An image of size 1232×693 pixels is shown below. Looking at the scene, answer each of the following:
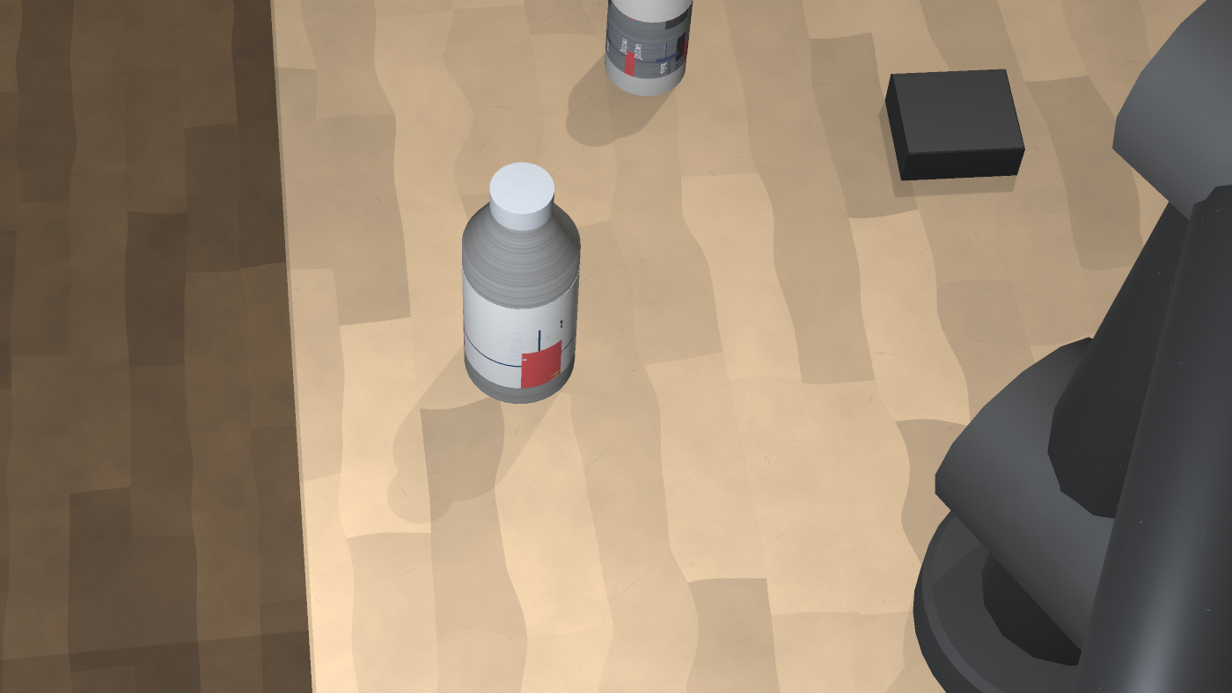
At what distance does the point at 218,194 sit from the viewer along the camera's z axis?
2112 mm

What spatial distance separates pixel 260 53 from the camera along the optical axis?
7.247 feet

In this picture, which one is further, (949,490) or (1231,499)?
(949,490)

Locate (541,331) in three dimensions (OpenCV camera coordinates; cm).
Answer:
(-3.6, -0.7, 109.7)

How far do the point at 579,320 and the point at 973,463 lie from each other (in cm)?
27.4

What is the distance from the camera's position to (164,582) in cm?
188.9

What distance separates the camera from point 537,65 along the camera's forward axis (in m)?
1.272

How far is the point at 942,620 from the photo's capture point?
41.44 inches

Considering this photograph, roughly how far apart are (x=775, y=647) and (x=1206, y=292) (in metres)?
0.360

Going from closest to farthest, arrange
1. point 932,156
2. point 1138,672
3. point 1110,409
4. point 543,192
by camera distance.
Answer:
1. point 1138,672
2. point 1110,409
3. point 543,192
4. point 932,156

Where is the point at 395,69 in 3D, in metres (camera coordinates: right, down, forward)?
(-0.123, -0.156, 1.266)

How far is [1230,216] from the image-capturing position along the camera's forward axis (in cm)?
79.2

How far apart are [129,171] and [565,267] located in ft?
3.759

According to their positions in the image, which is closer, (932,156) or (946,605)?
(946,605)

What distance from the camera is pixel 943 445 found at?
3.760 feet

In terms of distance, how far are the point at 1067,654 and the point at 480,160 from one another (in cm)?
42.1

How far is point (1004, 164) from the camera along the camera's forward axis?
1.233m
